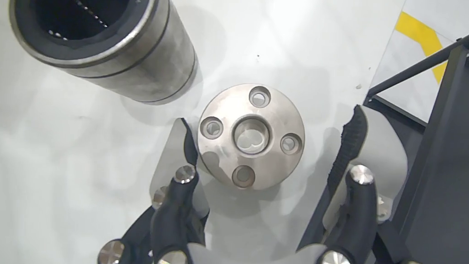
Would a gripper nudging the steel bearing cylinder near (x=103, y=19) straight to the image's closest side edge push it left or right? left
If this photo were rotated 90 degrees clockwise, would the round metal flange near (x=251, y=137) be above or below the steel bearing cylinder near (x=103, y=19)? below
